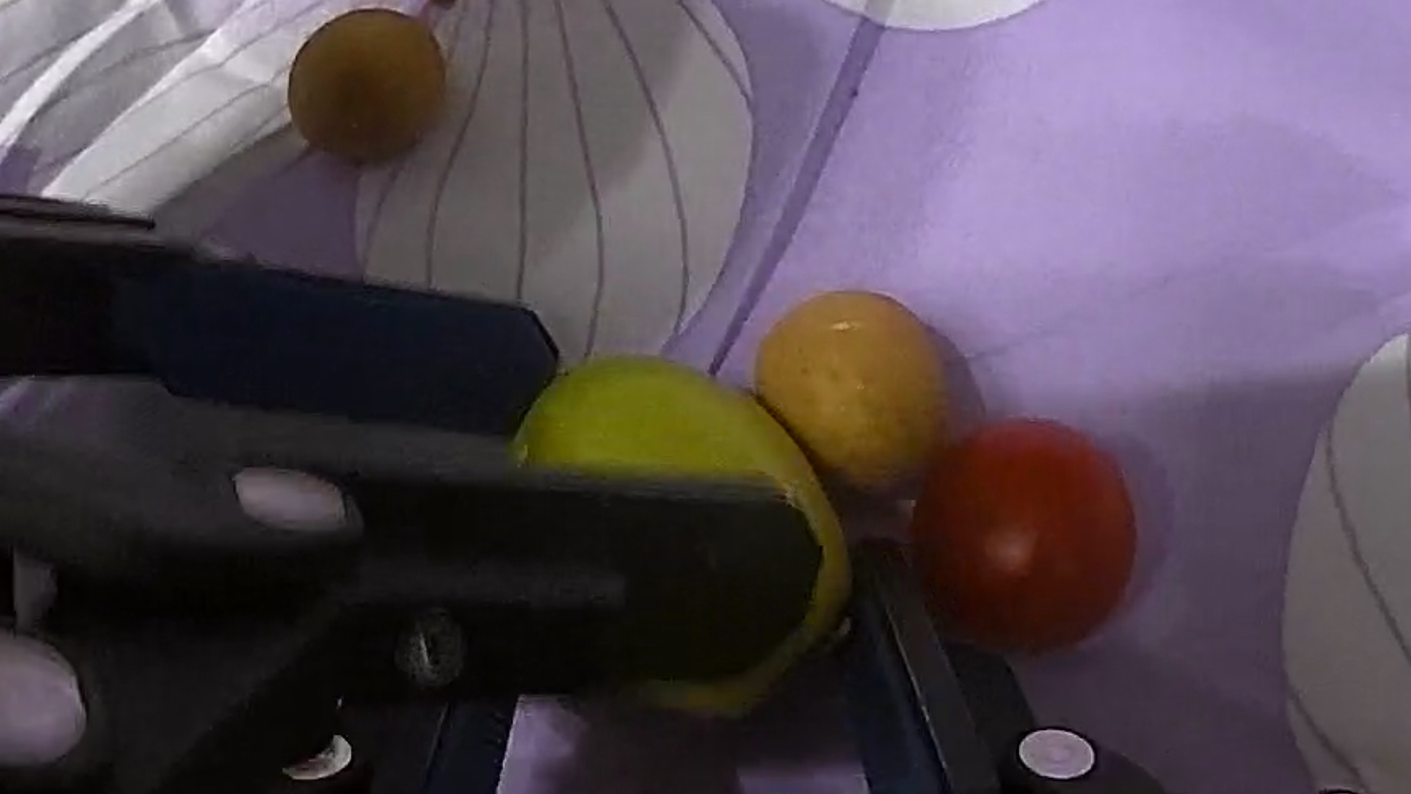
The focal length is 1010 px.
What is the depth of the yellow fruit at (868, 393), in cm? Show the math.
Actual span ≈ 2.5 cm
Endpoints: (795, 308), (928, 463)
Apparent span = sqrt((928 - 795)^2 + (463 - 308)^2) = 204 px
Distance from the camera = focal length * actual span / apparent span = 1010 * 2.5 / 204 = 12.4 cm
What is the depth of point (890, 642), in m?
0.10
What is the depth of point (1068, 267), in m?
0.14
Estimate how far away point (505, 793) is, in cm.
11.8
